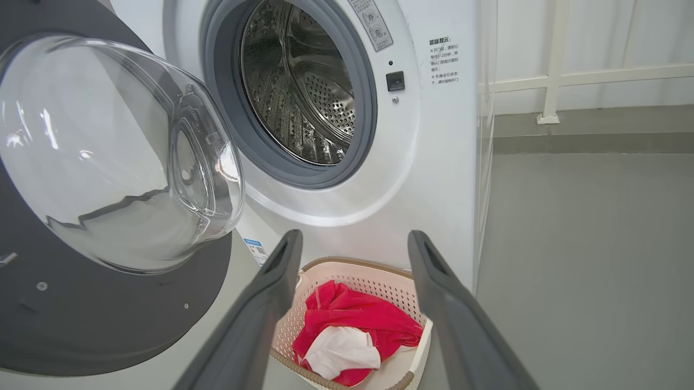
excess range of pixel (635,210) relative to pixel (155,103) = 35.6cm.
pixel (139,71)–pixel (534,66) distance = 126.8cm.
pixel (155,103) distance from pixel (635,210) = 104.8cm.
